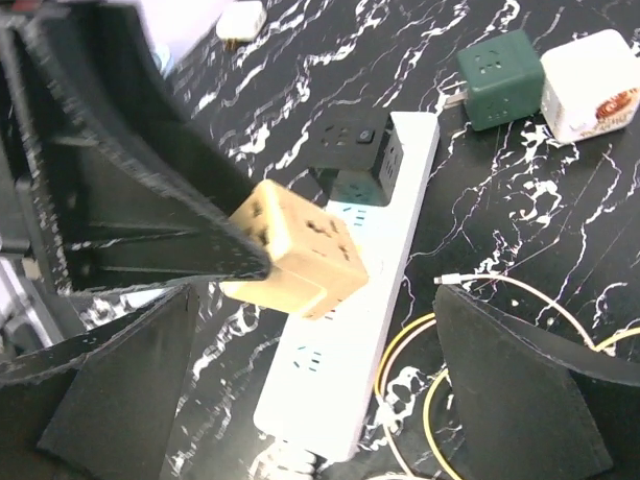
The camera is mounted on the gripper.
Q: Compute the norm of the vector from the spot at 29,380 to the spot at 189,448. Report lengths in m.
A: approximately 0.34m
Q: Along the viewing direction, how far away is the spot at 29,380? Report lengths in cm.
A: approximately 7cm
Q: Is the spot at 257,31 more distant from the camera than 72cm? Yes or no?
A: no
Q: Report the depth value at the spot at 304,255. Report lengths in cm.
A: approximately 18cm
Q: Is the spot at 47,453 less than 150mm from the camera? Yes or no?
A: yes
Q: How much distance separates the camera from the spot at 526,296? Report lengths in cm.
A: approximately 31cm
